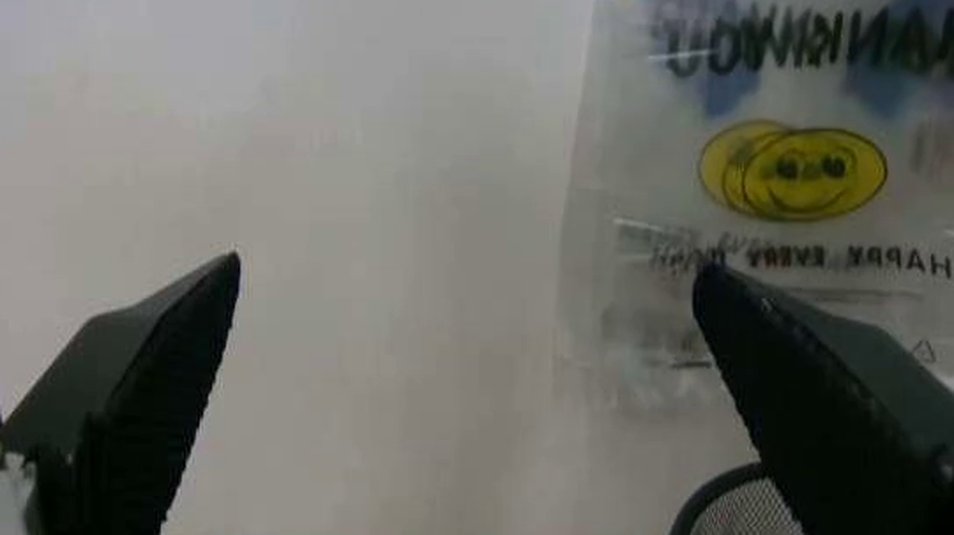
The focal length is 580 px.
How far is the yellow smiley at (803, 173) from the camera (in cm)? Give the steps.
Real size ≈ 15.2 cm
Edges: (700, 162), (882, 183)
Size in pixels = √((882 - 700)² + (183 - 162)²) = 183 px
Distance from the camera = focal length · real size / size in pixels = 580 · 15.2 / 183 = 48.2 cm
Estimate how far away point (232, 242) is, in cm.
53.8
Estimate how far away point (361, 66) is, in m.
0.487
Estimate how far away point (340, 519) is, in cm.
62.3
